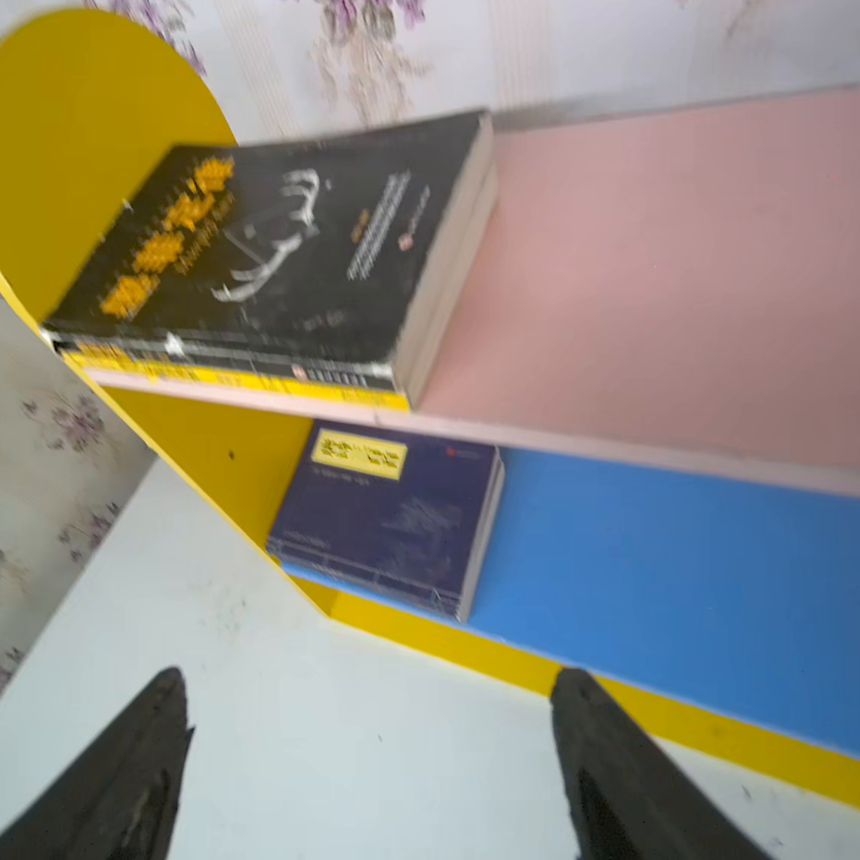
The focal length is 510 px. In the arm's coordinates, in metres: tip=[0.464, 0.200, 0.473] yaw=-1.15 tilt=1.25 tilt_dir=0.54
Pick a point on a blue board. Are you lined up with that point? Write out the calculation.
Blue board: at (795, 609)
Going straight down, the gripper lands at: (428, 754)
Offset right in the image ≈ 0.197 m
Offset up in the image ≈ 0.109 m
Image right, in the arm's axes = (cos(yaw), sin(yaw)) = (cos(-1.15), sin(-1.15)) = (0.408, -0.913)
Image up, in the arm's axes = (-sin(yaw), cos(yaw)) = (0.913, 0.408)
Move = offset right * image right + offset up * image up = 0.197 * (0.408, -0.913) + 0.109 * (0.913, 0.408) = (0.180, -0.135) m
Goal = tip + move = (0.464, 0.200) + (0.180, -0.135) = (0.644, 0.065) m
Length of the move = sqrt(0.180^2 + (-0.135)^2) = 0.225 m
Lined up (within 0.02 m)? 0.225 >= 0.02, so no
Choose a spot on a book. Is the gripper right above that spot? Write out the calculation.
Book: at (388, 509)
Going straight down, the gripper lands at: (428, 754)
Offset right in the image ≈ -0.068 m
Offset up in the image ≈ 0.212 m
Image right, in the arm's axes = (cos(yaw), sin(yaw)) = (cos(-1.15), sin(-1.15)) = (0.408, -0.913)
Image up, in the arm's axes = (-sin(yaw), cos(yaw)) = (0.913, 0.408)
Move = offset right * image right + offset up * image up = -0.068 * (0.408, -0.913) + 0.212 * (0.913, 0.408) = (0.166, 0.149) m
Goal = tip + move = (0.464, 0.200) + (0.166, 0.149) = (0.630, 0.349) m
Length of the move = sqrt(0.166^2 + 0.149^2) = 0.223 m
Lined up (within 0.02 m)? 0.223 >= 0.02, so no
